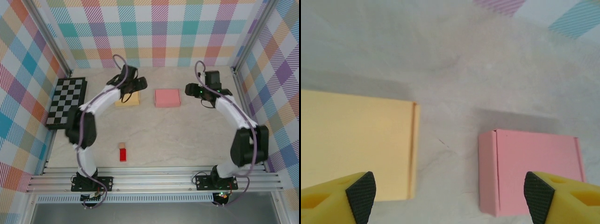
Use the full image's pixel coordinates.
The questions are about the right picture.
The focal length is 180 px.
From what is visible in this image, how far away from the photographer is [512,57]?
33.1 centimetres

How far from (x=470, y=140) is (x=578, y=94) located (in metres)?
0.267

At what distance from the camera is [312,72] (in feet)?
0.710

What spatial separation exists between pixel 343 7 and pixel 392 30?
6.8cm

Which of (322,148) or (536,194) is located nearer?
(536,194)

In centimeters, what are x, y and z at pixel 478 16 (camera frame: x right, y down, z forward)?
(5.4, -17.2, 32.5)

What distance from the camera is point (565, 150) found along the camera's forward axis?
0.871 ft

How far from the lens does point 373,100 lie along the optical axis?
192 millimetres

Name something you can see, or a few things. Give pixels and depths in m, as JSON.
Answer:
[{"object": "yellow box", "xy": [352, 145], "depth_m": 0.177}]

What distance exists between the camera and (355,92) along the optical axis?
22.7 cm

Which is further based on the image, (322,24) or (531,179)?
(322,24)

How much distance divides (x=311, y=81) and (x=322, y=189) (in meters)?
0.193

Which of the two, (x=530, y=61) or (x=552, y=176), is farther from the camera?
(x=530, y=61)

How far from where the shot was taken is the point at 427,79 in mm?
264

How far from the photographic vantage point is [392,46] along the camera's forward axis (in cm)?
25.9

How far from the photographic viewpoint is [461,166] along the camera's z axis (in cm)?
25.3

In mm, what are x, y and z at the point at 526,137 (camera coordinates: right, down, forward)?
(107, 34, 248)

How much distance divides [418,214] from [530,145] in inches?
6.64
